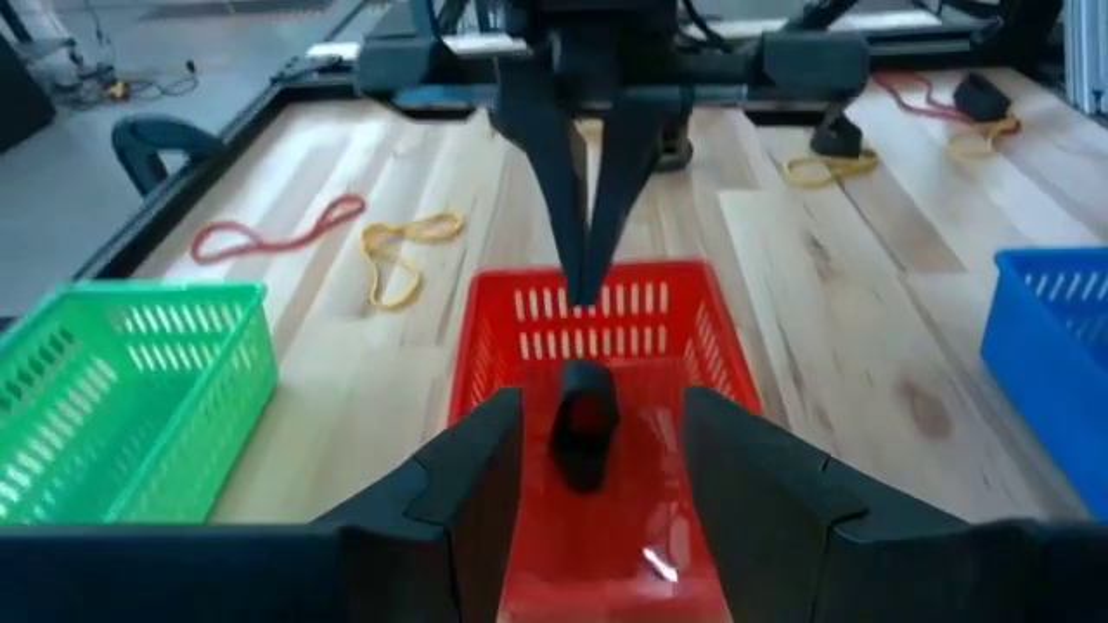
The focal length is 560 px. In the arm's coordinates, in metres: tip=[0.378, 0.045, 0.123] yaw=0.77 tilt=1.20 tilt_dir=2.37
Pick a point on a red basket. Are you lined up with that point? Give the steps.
Red basket: at (610, 551)
Spot straight below the gripper: (617, 585)
Gap right in the picture: about -0.001 m
Gap up in the picture: about 0.036 m
Picture right, in the arm's axes = (cos(yaw), sin(yaw)) = (cos(0.77), sin(0.77)) = (0.718, 0.696)
Picture up, in the arm's axes = (-sin(yaw), cos(yaw)) = (-0.696, 0.718)
Move = gap right * picture right + gap up * picture up = -0.001 * (0.718, 0.696) + 0.036 * (-0.696, 0.718) = (-0.026, 0.025) m
Goal = tip + move = (0.378, 0.045) + (-0.026, 0.025) = (0.352, 0.070) m
Distance to move = sqrt((-0.026)^2 + 0.025^2) = 0.036 m
Lined up (within 0.02 m)? 0.036 >= 0.02, so no
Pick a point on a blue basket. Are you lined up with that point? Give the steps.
Blue basket: at (1044, 348)
Spot straight below the gripper: (617, 585)
Gap right in the picture: about 0.183 m
Gap up in the picture: about 0.094 m
Picture right, in the arm's axes = (cos(yaw), sin(yaw)) = (cos(0.77), sin(0.77)) = (0.718, 0.696)
Picture up, in the arm's axes = (-sin(yaw), cos(yaw)) = (-0.696, 0.718)
Move = gap right * picture right + gap up * picture up = 0.183 * (0.718, 0.696) + 0.094 * (-0.696, 0.718) = (0.066, 0.195) m
Goal = tip + move = (0.378, 0.045) + (0.066, 0.195) = (0.444, 0.240) m
Distance to move = sqrt(0.066^2 + 0.195^2) = 0.206 m
Lined up (within 0.02 m)? 0.206 >= 0.02, so no
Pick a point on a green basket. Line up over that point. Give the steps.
Green basket: at (141, 369)
Spot straight below the gripper: (617, 585)
Gap right in the picture: about -0.247 m
Gap up in the picture: about 0.138 m
Picture right, in the arm's axes = (cos(yaw), sin(yaw)) = (cos(0.77), sin(0.77)) = (0.718, 0.696)
Picture up, in the arm's axes = (-sin(yaw), cos(yaw)) = (-0.696, 0.718)
Move = gap right * picture right + gap up * picture up = -0.247 * (0.718, 0.696) + 0.138 * (-0.696, 0.718) = (-0.273, -0.073) m
Goal = tip + move = (0.378, 0.045) + (-0.273, -0.073) = (0.105, -0.028) m
Distance to move = sqrt((-0.273)^2 + (-0.073)^2) = 0.283 m
Lined up before the move (within 0.02 m)? 0.283 >= 0.02, so no
